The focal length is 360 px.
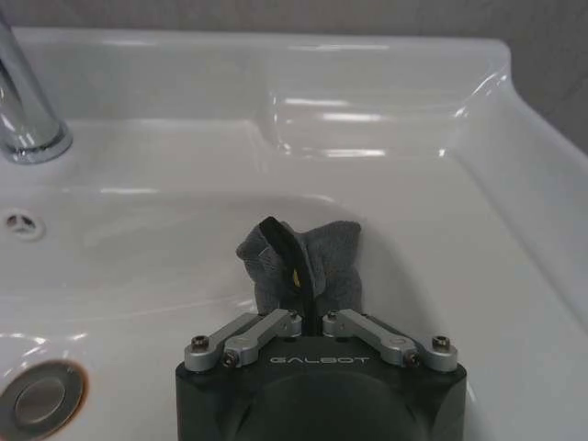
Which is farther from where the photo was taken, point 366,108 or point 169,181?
point 366,108

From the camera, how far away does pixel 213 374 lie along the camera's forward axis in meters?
0.112

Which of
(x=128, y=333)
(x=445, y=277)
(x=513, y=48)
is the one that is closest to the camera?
(x=445, y=277)

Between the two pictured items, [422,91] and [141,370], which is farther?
[422,91]

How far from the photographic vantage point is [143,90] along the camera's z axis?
30.8cm

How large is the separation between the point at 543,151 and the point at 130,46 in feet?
1.094

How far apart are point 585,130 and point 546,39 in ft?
0.504

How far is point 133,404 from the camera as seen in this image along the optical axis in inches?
10.91

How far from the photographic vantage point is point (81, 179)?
0.894ft

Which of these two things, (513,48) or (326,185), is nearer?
(326,185)

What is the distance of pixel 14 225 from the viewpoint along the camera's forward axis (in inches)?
10.53

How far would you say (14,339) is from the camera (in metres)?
0.295

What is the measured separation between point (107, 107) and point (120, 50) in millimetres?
52

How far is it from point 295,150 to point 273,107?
4.4 cm

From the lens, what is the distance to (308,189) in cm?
28.3

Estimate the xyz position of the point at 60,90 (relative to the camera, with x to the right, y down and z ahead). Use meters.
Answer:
(-0.194, -0.112, 0.299)

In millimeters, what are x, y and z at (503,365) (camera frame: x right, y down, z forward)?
(113, 76, 189)

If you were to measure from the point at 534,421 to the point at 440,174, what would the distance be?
0.187 m

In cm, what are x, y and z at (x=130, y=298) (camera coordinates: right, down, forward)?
(-13.8, 6.5, 30.8)

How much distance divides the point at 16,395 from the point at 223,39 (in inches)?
12.98

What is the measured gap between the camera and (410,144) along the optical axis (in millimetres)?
317

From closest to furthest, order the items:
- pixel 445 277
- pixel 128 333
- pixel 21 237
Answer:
pixel 445 277, pixel 21 237, pixel 128 333

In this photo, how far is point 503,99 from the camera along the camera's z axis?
310 millimetres
